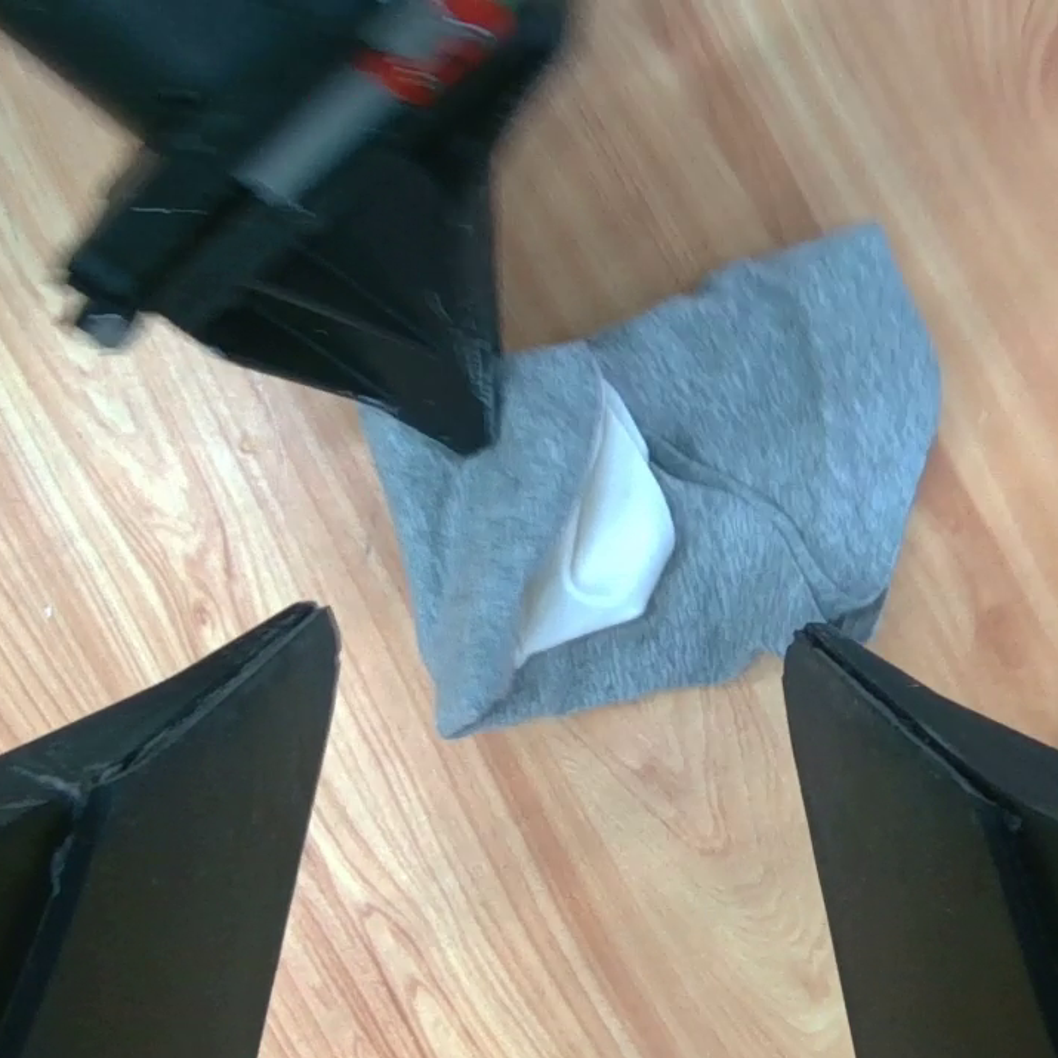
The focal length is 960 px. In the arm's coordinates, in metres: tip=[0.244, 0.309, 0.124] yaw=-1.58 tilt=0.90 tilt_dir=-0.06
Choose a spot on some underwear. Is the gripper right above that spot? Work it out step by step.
Underwear: at (736, 422)
Spot straight below the gripper: (541, 606)
Offset right in the picture: about 0.053 m
Offset up in the picture: about 0.046 m
Picture right, in the arm's axes = (cos(yaw), sin(yaw)) = (cos(-1.58), sin(-1.58)) = (-0.009, -1.000)
Picture up, in the arm's axes = (-sin(yaw), cos(yaw)) = (1.000, -0.009)
Move = offset right * picture right + offset up * picture up = 0.053 * (-0.009, -1.000) + 0.046 * (1.000, -0.009) = (0.046, -0.053) m
New position = tip + move = (0.244, 0.309) + (0.046, -0.053) = (0.290, 0.256) m
Distance to move = sqrt(0.046^2 + (-0.053)^2) = 0.070 m
Lined up (within 0.02 m)? 0.070 >= 0.02, so no
